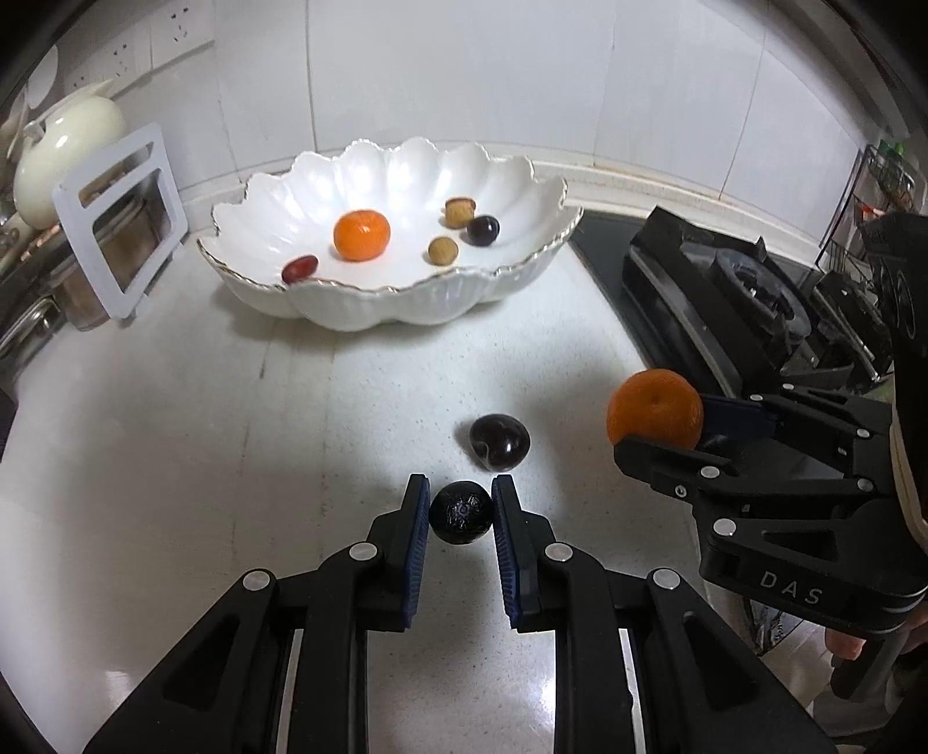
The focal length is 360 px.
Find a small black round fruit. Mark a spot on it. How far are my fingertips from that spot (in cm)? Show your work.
Where the fingertips would meet: at (459, 486), depth ≈ 13.1 cm
Small black round fruit: at (462, 506), depth ≈ 11.3 cm
Forward = object depth − fingertip depth = 11.3 − 13.1 = -1.8 cm
Right of the fingertips ≈ 0.1 cm
Down from the fingertips ≈ 0.2 cm
Straight-line distance = √(forward² + right² + down²) = √((-1.8)² + 0.1² + 0.2²) = 1.8 cm
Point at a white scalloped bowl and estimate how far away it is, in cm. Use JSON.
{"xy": [288, 216], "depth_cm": 27.0}
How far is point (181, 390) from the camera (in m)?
0.192
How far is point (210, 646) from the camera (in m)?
0.042
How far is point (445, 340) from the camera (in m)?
0.227
